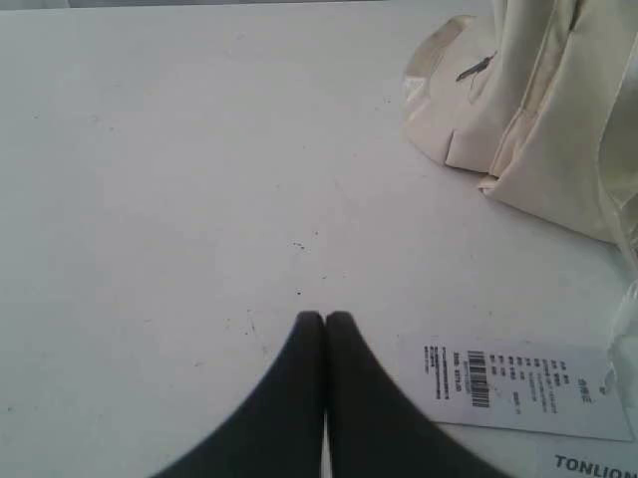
Query: Should the camera swing right or left to bring the bag at (521, 97) toward the centre of the view?
Result: right
Query: With the least rotation, the arm should get the bag at (521, 97) off the edge of the image. Should the camera yaw left or right?
Result: left
